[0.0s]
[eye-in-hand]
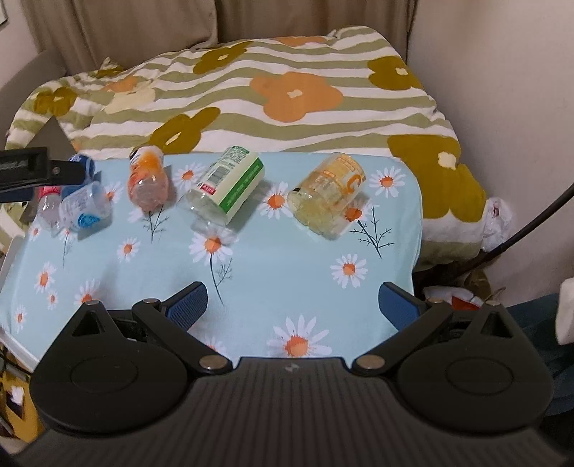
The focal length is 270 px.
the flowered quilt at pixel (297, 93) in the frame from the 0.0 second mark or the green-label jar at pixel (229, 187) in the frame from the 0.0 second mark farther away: The flowered quilt.
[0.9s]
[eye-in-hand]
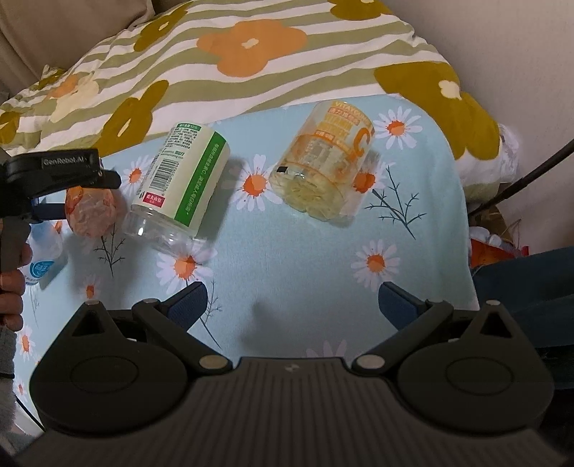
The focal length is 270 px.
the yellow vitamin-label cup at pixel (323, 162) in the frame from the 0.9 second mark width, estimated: 53 millimetres.
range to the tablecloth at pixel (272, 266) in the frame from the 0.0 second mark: 291 millimetres.
